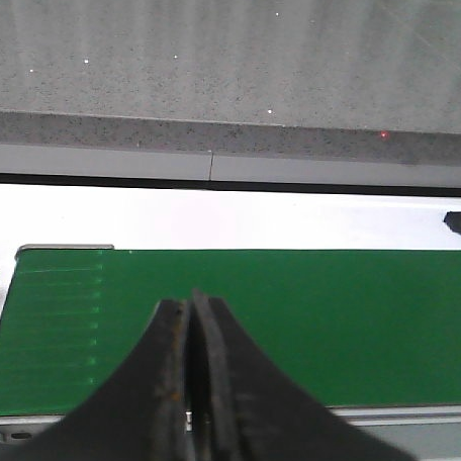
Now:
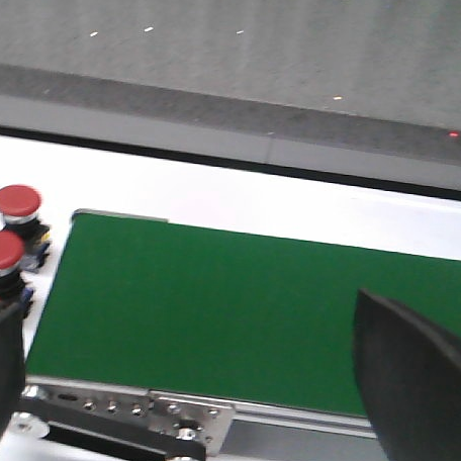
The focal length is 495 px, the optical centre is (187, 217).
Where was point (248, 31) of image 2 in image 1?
[183, 55]
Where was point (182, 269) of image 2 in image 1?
[130, 293]
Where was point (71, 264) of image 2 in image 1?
[17, 301]
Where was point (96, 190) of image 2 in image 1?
[44, 224]
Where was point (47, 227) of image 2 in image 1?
out of view
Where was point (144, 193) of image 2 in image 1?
[92, 222]
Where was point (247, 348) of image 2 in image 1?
hidden
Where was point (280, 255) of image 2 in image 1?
[225, 268]
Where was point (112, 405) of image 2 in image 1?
hidden
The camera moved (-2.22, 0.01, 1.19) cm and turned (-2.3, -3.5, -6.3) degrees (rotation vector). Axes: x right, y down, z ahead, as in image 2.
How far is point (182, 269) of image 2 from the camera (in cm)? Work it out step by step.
Match in image 1: (130, 293)
Lens distortion: small
Corrected for the turn = (130, 293) rotated by (2.3, 3.5, 6.3) degrees = (154, 267)
Disparity in x = 154 − 182 = -28 px
Pixels from centre = 154 − 187 = -33 px
Depth = (focal length × move right − pixels from centre × move ahead) ÷ disparity = (495 × (-2.22) − (-33) × 1.19) ÷ (-28) = (-1098.9 − (-39.27)) ÷ (-28) = -1059.63 ÷ (-28) = 37.8 cm
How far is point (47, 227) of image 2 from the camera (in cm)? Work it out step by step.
Match in image 1: out of view, so can't triangulate
Estimated depth ≈ 43.0 cm
